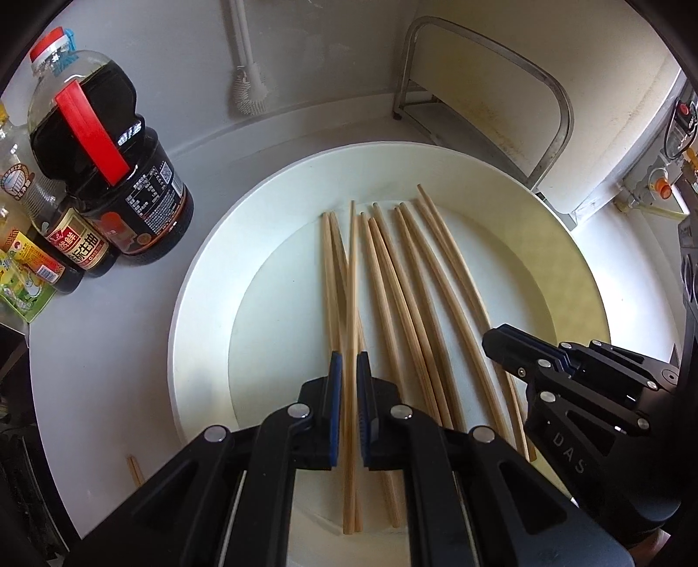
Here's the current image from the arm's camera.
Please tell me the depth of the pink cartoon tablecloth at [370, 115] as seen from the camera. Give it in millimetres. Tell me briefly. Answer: This photo doesn't show any pink cartoon tablecloth.
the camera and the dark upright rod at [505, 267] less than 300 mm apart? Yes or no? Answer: I can't answer that: there isn't a dark upright rod in the photo.
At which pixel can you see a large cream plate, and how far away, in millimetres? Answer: [183, 305], 124 mm
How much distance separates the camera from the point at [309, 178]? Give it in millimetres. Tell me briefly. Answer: Maybe 175 mm.
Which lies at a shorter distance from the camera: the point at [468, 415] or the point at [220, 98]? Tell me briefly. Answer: I'd say the point at [468, 415].
